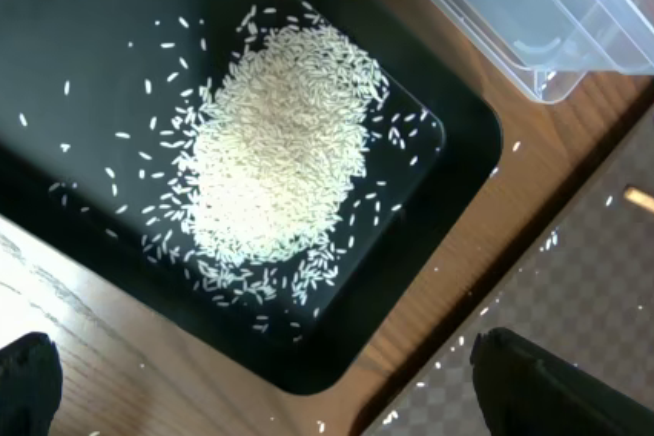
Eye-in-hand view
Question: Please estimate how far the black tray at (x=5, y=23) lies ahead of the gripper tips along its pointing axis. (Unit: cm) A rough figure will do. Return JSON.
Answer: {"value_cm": 18}

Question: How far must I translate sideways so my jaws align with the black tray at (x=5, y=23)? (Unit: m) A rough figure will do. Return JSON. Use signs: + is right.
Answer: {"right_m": -0.13}

